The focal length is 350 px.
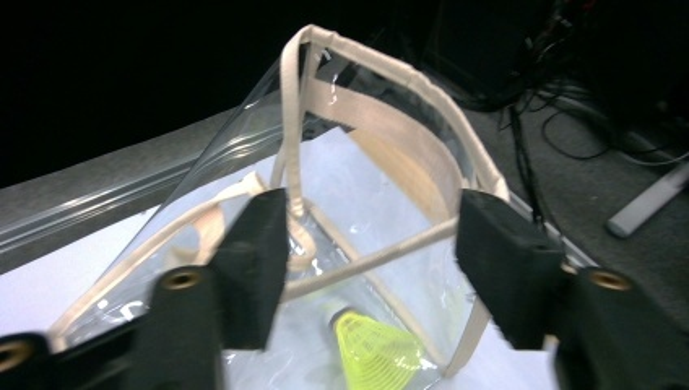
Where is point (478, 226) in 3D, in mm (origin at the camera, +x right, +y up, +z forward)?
(34, -8, 88)

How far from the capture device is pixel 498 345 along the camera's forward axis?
0.981 ft

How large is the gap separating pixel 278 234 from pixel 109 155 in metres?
1.435

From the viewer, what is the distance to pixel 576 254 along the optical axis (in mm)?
1103

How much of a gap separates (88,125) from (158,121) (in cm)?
18.8

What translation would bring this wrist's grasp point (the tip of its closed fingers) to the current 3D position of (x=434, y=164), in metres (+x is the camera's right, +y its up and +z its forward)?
(0.049, 0.028, 0.111)

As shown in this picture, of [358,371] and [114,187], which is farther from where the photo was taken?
[114,187]

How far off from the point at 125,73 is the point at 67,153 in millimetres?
297

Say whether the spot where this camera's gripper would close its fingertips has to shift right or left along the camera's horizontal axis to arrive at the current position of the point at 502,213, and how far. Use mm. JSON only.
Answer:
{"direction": "right", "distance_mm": 30}

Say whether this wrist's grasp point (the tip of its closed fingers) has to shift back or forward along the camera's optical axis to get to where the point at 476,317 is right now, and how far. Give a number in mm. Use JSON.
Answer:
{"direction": "forward", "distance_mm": 88}

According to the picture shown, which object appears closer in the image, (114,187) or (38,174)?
(38,174)

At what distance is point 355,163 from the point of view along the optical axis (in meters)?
0.418

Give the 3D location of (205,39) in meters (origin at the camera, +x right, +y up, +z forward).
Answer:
(-0.403, 0.457, 1.029)

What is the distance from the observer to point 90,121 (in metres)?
0.986

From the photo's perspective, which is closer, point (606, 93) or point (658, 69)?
point (658, 69)

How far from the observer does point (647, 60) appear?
4.046ft

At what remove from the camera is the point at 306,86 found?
0.256 m

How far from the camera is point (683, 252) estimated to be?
112.7cm

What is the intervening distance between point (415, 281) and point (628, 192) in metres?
1.356

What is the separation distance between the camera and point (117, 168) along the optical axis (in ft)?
4.031

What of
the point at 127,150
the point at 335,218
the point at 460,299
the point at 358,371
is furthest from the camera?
the point at 127,150

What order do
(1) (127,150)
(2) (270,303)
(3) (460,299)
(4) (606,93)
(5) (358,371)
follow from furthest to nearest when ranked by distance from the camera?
(4) (606,93), (1) (127,150), (3) (460,299), (5) (358,371), (2) (270,303)

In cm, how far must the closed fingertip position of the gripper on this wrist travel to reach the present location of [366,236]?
24.8

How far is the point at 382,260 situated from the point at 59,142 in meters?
1.182

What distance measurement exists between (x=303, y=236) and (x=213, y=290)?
19.0cm

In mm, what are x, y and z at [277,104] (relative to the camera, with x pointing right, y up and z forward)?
(-47, 64, 249)

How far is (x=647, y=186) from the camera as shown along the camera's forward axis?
129.1 centimetres
